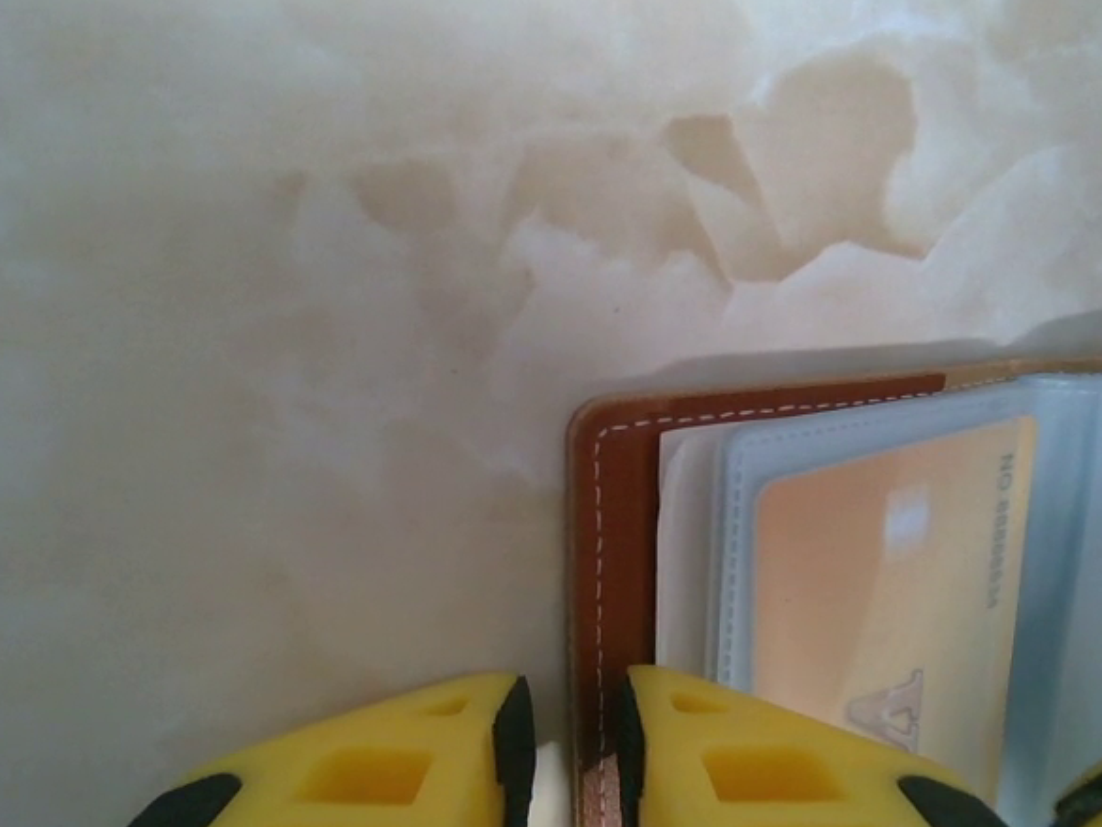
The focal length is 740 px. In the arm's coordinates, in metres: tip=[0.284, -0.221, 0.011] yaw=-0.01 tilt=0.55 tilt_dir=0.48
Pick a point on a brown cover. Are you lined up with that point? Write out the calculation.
Brown cover: pixel (616, 432)
Going straight down, the gripper lands at: (570, 698)
Offset right in the picture ≈ 0.005 m
Offset up in the picture ≈ 0.035 m
Picture right, in the arm's axes = (cos(yaw), sin(yaw)) = (cos(-0.01), sin(-0.01)) = (1.000, -0.010)
Picture up, in the arm's axes = (-sin(yaw), cos(yaw)) = (0.010, 1.000)
Move = offset right × picture right + offset up × picture up = 0.005 × (1.000, -0.010) + 0.035 × (0.010, 1.000) = (0.005, 0.035) m
New position = tip + move = (0.284, -0.221) + (0.005, 0.035) = (0.289, -0.186) m
Length of the move = √(0.005² + 0.035²) = 0.035 m
Lined up (within 0.02 m)? 0.035 ≥ 0.02, so no
